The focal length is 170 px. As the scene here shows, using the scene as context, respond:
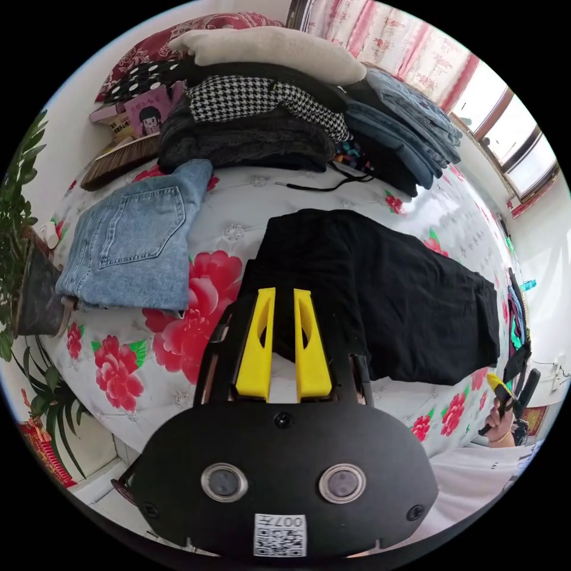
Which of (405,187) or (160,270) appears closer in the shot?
(160,270)

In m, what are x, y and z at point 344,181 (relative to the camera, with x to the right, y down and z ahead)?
(0.143, -0.271, 0.355)

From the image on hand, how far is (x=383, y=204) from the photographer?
368 mm

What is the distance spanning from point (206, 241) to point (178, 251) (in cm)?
8.1

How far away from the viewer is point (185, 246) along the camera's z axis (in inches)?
8.04

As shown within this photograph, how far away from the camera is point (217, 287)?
24.9cm

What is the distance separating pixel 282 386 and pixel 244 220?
0.946 ft

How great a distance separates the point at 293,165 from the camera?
33.5cm

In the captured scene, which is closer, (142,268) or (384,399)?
(142,268)

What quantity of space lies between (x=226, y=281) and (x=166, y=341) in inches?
5.54

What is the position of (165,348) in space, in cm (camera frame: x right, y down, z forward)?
(-19.4, 9.5, 21.4)

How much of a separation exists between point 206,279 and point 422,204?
674 mm

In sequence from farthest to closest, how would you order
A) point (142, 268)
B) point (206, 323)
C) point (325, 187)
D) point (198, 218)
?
point (325, 187), point (198, 218), point (206, 323), point (142, 268)

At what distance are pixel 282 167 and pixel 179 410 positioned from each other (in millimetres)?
530

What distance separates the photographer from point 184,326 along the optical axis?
0.23 metres

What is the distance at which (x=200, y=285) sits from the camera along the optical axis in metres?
0.25

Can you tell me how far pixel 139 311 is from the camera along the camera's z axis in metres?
0.22

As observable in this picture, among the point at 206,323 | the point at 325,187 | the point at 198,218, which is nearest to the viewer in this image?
the point at 206,323

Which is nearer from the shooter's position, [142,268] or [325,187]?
[142,268]

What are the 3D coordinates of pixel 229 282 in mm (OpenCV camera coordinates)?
(-91, -11, 254)

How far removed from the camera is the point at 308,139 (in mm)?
284

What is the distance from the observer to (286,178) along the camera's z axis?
0.34 metres

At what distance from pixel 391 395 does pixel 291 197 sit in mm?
443
